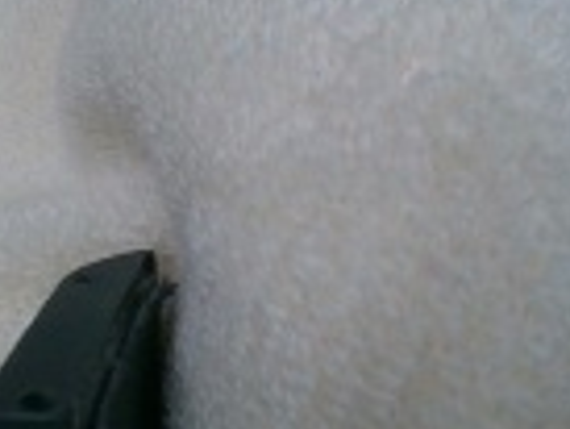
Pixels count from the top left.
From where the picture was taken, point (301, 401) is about 83mm away.
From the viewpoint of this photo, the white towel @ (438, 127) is 86mm away.
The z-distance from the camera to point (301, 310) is 85mm.
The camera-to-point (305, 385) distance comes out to 83mm.
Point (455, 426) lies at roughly 79mm from the camera.
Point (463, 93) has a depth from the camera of 86mm.
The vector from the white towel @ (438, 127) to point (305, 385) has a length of 27mm.
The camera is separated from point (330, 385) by 83mm.
